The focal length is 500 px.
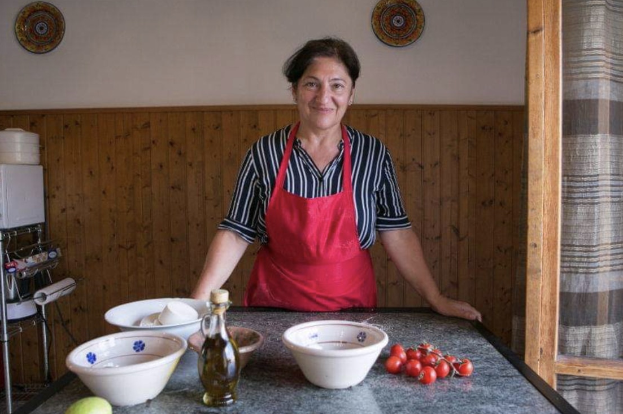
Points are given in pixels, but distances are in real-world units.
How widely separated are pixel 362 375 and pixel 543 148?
2.58 ft

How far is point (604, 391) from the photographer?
134cm

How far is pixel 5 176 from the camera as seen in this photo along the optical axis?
282cm

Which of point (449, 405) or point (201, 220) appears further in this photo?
point (201, 220)

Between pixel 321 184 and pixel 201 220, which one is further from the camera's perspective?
pixel 201 220

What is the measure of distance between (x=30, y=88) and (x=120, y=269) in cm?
137

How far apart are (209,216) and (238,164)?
0.39 metres

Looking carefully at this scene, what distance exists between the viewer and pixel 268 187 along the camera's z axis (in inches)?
67.6

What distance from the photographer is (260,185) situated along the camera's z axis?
5.68 ft

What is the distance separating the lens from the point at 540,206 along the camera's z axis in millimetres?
1301

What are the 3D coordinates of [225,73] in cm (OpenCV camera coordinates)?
(-57, -88, 326)

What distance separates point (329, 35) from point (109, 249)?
6.73 feet

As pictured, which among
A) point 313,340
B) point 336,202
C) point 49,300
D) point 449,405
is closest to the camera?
point 449,405

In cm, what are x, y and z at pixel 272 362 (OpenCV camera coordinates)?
(-8, 33, 105)

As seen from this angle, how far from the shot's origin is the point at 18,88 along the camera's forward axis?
3.37 m

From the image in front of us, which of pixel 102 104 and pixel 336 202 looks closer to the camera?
pixel 336 202

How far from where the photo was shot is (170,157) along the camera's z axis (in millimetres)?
3295

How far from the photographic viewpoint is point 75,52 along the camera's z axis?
3322mm

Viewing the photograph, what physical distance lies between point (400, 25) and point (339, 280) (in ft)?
6.76

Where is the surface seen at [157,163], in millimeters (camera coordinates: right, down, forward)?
(-1026, -288, 3305)

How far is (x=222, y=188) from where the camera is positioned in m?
3.29

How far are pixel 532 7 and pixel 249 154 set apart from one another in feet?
3.20

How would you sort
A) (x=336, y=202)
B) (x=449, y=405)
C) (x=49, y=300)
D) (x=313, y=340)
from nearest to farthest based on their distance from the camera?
1. (x=449, y=405)
2. (x=313, y=340)
3. (x=336, y=202)
4. (x=49, y=300)
